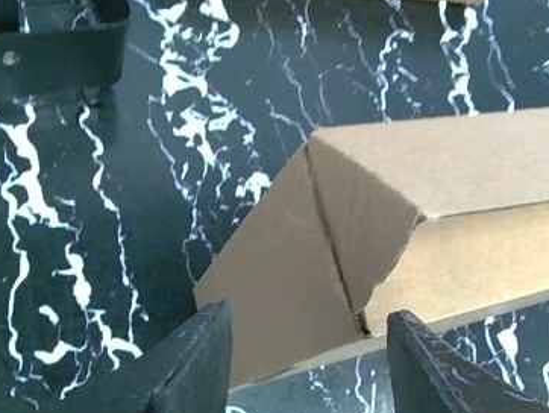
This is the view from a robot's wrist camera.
How far is point x=144, y=345 from where the picture was taken in cm? Roughly is fine. Just the number.
32

Depth order question: does point x=517, y=339 come after point x=405, y=198 going away from the camera?
yes

Depth of point x=238, y=40 from the viewer in cm? Roughly is fine. Just the number.
41

Out of point x=323, y=40 and point x=61, y=163, which is closer in?
point x=61, y=163

Check whether the distance from the camera to point x=540, y=343 exceeds 30 centimetres.
yes

